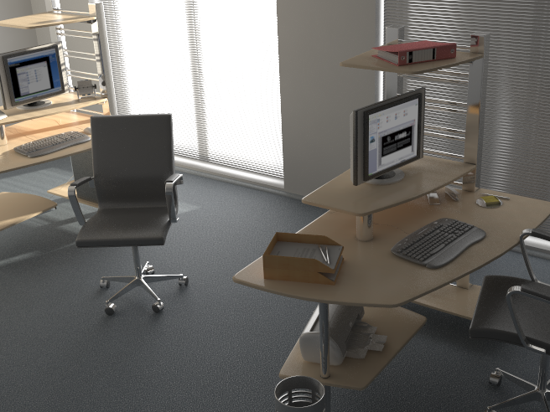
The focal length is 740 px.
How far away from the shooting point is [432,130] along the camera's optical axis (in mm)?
4996

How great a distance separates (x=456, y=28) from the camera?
4.64m

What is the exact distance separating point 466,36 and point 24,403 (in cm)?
329

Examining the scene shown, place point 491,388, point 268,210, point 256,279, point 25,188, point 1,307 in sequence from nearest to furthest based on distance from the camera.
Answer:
point 256,279, point 491,388, point 1,307, point 268,210, point 25,188

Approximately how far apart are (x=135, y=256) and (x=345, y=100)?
6.13 ft

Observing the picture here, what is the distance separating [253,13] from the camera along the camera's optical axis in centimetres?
551

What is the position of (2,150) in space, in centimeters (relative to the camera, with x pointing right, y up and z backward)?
(-179, 37, -491)

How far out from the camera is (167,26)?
6.08 m

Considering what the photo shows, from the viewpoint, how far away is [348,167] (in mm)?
5423

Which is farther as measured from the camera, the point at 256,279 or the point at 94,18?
the point at 94,18

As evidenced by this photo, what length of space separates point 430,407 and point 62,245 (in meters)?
2.89

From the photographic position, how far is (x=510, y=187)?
15.8ft

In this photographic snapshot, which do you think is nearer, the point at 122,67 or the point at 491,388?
the point at 491,388

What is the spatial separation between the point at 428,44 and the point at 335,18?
5.04 feet

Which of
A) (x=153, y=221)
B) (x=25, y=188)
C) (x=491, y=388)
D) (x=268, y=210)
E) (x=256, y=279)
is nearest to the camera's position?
(x=256, y=279)

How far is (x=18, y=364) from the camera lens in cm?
396

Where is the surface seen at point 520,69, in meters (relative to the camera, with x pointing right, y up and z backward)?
(1.49, 0.83, -4.50)

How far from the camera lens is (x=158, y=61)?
247 inches

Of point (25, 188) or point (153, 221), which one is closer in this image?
point (153, 221)

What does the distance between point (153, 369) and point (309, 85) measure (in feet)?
8.03

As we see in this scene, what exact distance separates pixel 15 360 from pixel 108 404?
0.70 meters

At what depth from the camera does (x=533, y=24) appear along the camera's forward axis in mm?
4348

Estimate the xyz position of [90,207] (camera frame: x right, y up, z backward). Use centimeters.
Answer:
(-144, -1, -583)
